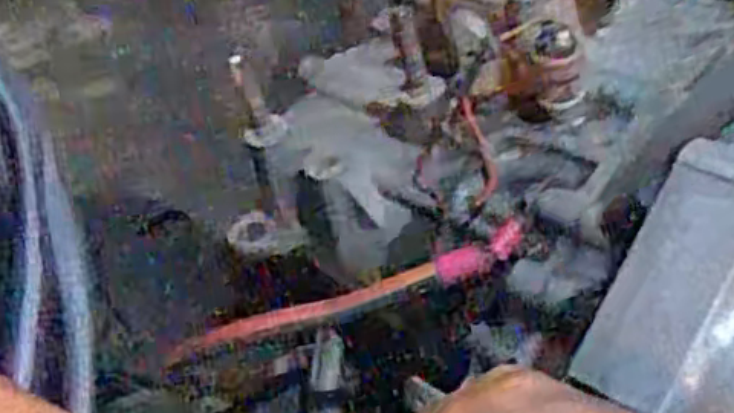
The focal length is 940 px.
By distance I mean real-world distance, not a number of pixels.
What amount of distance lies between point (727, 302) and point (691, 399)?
1.14 inches

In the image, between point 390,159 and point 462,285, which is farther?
point 390,159

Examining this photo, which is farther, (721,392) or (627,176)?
(627,176)

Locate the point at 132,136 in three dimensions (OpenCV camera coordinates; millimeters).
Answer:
(-127, -38, 511)

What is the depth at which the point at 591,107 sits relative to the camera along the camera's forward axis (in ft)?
1.415

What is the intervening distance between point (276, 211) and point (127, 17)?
5.06 inches

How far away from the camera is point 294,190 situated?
0.521 metres

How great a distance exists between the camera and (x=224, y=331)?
43.7 centimetres

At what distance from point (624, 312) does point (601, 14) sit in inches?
8.86

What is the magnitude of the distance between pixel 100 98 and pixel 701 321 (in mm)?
344

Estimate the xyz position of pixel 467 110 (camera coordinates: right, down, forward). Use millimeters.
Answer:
(50, -47, 465)

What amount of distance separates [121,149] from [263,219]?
3.37 inches

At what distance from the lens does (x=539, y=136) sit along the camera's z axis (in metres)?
0.442

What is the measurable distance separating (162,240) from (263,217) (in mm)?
58

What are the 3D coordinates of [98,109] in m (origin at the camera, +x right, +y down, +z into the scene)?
(-0.141, -0.051, 0.500)

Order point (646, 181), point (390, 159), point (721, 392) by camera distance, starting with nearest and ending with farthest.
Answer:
point (721, 392)
point (646, 181)
point (390, 159)

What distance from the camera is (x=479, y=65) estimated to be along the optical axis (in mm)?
449

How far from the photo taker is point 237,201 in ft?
1.722

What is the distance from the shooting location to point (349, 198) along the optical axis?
0.511 m

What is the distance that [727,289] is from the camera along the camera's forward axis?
10.21 inches

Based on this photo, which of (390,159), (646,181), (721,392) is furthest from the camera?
(390,159)

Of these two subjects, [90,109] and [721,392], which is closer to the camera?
[721,392]

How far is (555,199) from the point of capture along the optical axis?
0.415m
